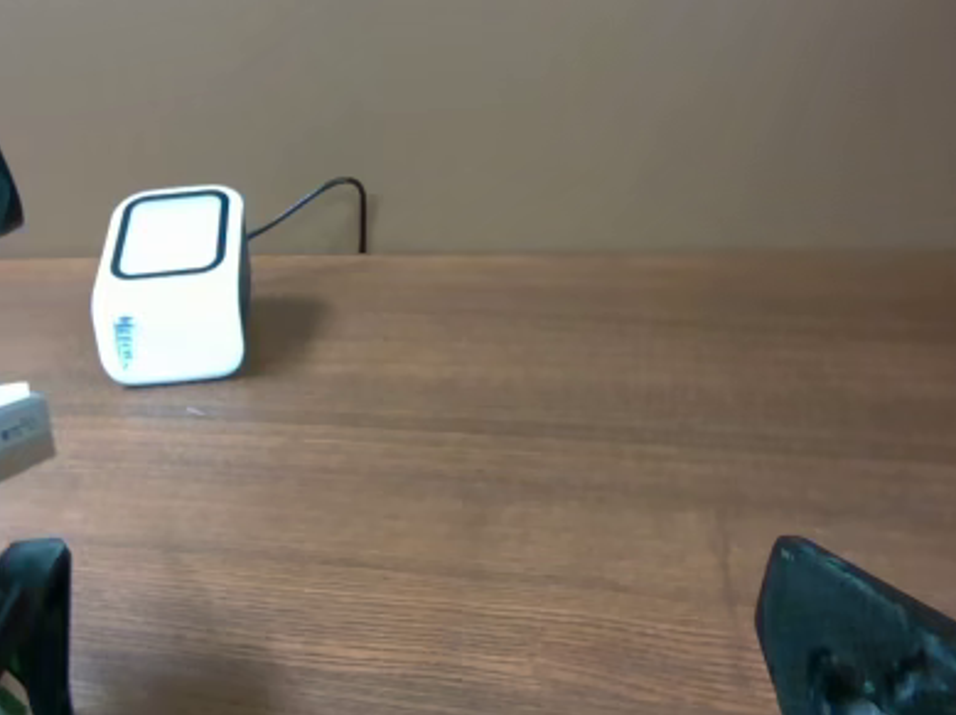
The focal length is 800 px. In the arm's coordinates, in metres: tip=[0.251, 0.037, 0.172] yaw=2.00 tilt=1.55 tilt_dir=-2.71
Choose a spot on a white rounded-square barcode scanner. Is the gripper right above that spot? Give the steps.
White rounded-square barcode scanner: at (173, 283)
Spot straight below the gripper: below the image
Offset right in the image ≈ -0.134 m
Offset up in the image ≈ 0.363 m
Image right, in the arm's axes = (cos(yaw), sin(yaw)) = (cos(2.00), sin(2.00)) = (-0.416, 0.909)
Image up, in the arm's axes = (-sin(yaw), cos(yaw)) = (-0.909, -0.416)
Move = offset right · image right + offset up · image up = -0.134 · (-0.416, 0.909) + 0.363 · (-0.909, -0.416) = (-0.274, -0.273) m
New position = tip + move = (0.251, 0.037) + (-0.274, -0.273) = (-0.023, -0.236) m
Length of the move = √((-0.274)² + (-0.273)²) = 0.387 m
Lined up (within 0.02 m)? 0.387 ≥ 0.02, so no
